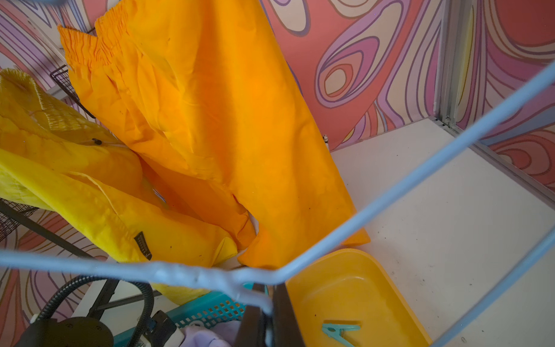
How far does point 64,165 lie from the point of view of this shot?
That's 255 mm.

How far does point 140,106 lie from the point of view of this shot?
That's 254 mm.

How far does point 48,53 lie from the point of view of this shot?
That's 506 mm.

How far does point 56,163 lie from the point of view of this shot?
That's 248 mm.

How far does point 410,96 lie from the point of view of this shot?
That's 575 mm.

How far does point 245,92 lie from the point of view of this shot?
That's 195 mm.

